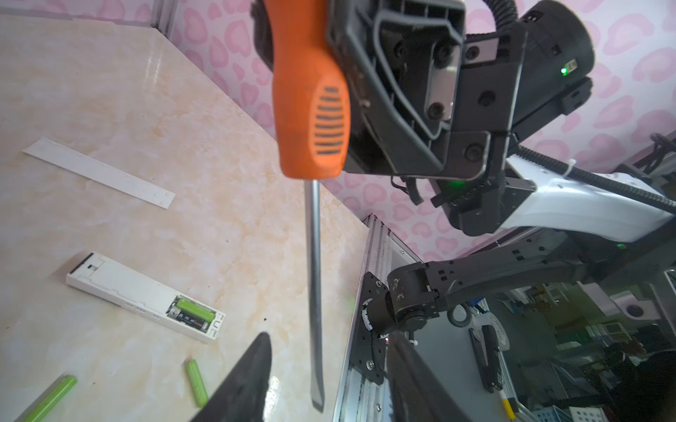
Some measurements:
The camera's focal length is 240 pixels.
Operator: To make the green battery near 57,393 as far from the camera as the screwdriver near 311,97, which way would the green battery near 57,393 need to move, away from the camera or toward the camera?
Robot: toward the camera
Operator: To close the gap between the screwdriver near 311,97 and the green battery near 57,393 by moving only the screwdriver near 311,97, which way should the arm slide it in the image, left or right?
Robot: left
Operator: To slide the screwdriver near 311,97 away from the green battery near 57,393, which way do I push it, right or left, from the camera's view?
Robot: right
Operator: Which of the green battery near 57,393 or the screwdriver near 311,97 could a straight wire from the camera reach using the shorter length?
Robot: the screwdriver
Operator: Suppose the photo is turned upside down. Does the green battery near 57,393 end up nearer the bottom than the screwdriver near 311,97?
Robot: no
